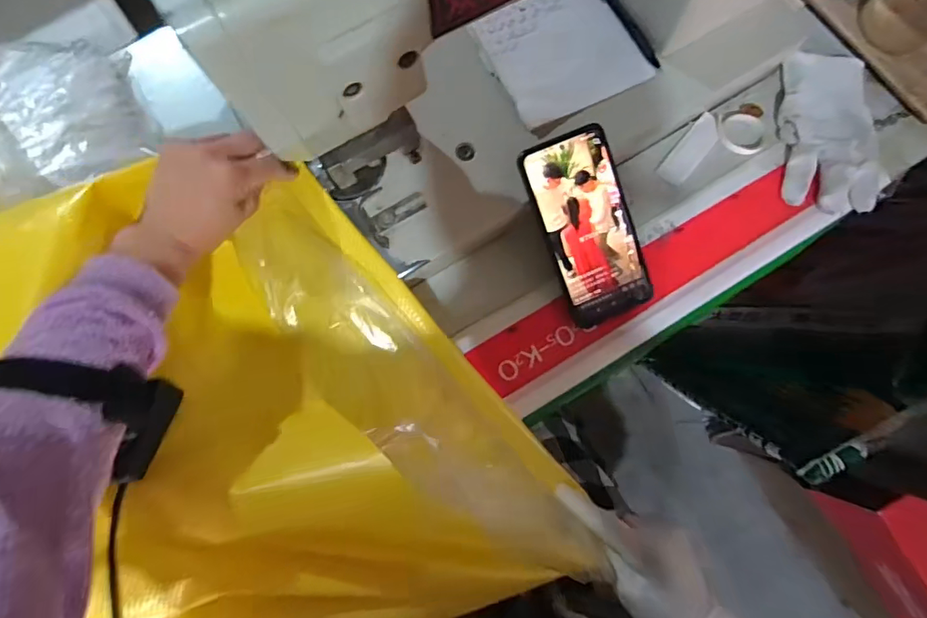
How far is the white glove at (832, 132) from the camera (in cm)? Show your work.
Opposite edges: (827, 55), (836, 214)
Actual size across the line of sight ≈ 15.3 cm
Apparent size = √((836 − 827)² + (214 − 55)²) = 159 px
Focal length ≈ 490 px
Depth = focal length × actual size ÷ apparent size = 490 × 15.3 ÷ 159 = 47.2 cm
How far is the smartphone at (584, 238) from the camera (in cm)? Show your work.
Opposite edges: (557, 137), (620, 314)
Actual size across the line of sight ≈ 16.4 cm
Apparent size = √((620 − 557)² + (314 − 137)²) = 188 px
Depth = focal length × actual size ÷ apparent size = 490 × 16.4 ÷ 188 = 42.7 cm
